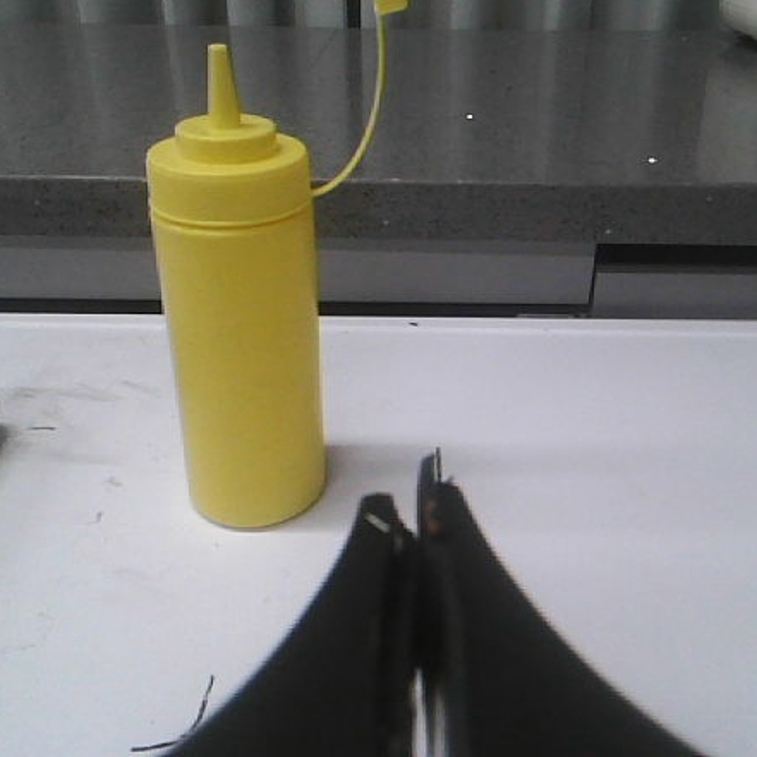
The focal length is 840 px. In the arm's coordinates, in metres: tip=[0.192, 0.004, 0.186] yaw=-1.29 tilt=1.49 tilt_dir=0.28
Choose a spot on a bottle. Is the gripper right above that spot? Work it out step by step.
Bottle: pixel (229, 181)
Going straight down, the gripper lands: below the image
Error right in the image ≈ -0.063 m
Error up in the image ≈ 0.203 m
Image right, in the arm's axes = (cos(yaw), sin(yaw)) = (cos(-1.29), sin(-1.29)) = (0.277, -0.961)
Image up, in the arm's axes = (-sin(yaw), cos(yaw)) = (0.961, 0.277)
Move = error right * image right + error up * image up = -0.063 * (0.277, -0.961) + 0.203 * (0.961, 0.277) = (0.178, 0.117) m
Target = tip + move = (0.192, 0.004) + (0.178, 0.117) = (0.370, 0.121) m
Distance to move = sqrt(0.178^2 + 0.117^2) = 0.213 m
Lined up (within 0.02 m)? 0.213 >= 0.02, so no
